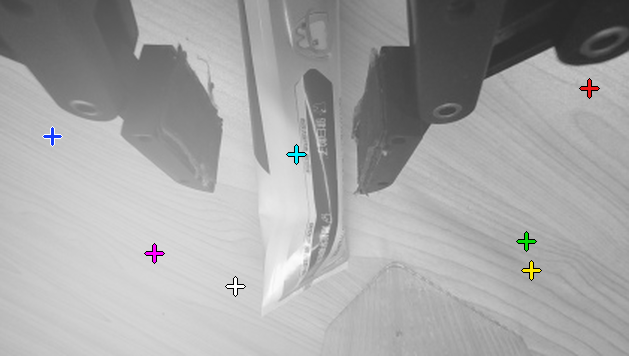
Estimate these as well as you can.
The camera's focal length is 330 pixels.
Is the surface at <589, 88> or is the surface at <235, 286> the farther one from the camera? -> The surface at <235, 286> is deeper.
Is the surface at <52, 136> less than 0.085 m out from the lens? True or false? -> false
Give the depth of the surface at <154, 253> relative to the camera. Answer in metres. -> Roughly 0.215 m.
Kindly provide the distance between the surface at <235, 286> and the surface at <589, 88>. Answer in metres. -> 0.217 m
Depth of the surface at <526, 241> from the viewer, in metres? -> The camera is 0.170 m from the surface at <526, 241>.
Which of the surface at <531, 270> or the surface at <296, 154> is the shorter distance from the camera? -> The surface at <296, 154> is closest.
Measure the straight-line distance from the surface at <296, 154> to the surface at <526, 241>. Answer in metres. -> Estimated: 0.132 m.
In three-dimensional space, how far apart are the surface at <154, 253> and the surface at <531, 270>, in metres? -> Roughly 0.228 m in a straight line.
